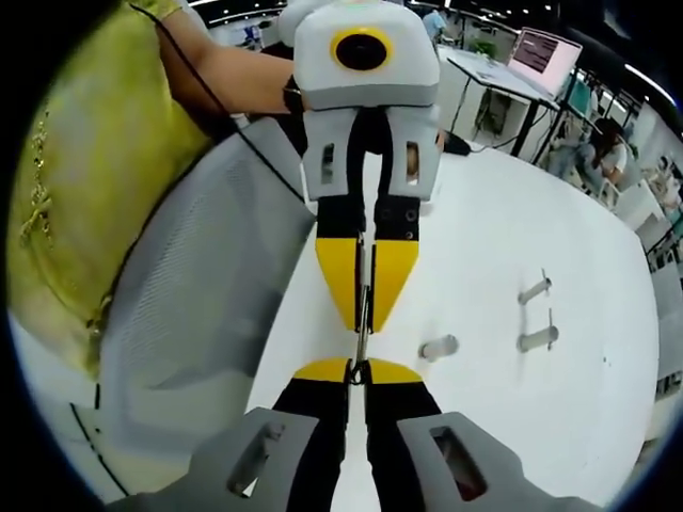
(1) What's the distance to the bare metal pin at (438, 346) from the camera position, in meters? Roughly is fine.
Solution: Depth: 0.19 m.
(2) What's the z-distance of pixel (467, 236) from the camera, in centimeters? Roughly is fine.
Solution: The camera is 31 cm from pixel (467, 236).
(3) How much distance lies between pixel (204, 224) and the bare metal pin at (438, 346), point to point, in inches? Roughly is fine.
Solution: My estimate is 11 in.
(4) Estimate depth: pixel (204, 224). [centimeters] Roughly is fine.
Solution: Roughly 21 cm.
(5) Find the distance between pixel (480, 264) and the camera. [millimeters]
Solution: Maybe 288 mm.
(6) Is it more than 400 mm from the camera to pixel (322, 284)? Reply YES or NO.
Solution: NO
